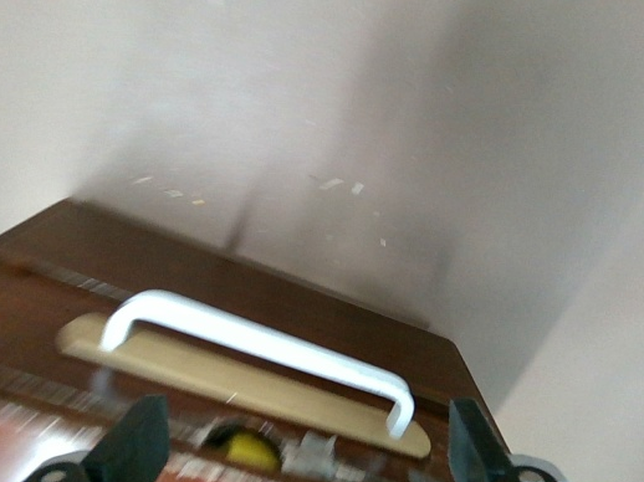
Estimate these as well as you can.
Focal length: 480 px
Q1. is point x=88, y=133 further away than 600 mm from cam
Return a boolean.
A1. False

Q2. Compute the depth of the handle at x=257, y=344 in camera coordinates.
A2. Approx. 239 mm

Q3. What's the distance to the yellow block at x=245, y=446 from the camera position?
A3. Approx. 217 mm

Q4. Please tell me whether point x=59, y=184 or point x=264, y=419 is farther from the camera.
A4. Point x=59, y=184

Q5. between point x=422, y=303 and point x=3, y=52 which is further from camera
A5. Point x=422, y=303

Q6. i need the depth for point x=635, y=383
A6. Approx. 452 mm

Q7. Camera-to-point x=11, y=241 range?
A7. Approx. 282 mm

